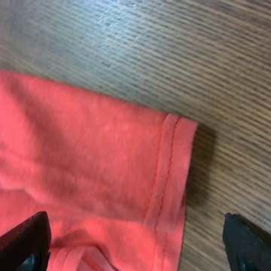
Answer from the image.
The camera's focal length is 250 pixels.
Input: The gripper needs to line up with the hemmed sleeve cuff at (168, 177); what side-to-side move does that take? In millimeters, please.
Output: About 13 millimeters to the right.
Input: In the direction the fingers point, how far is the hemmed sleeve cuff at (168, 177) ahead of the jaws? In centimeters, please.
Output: About 2.7 centimeters.
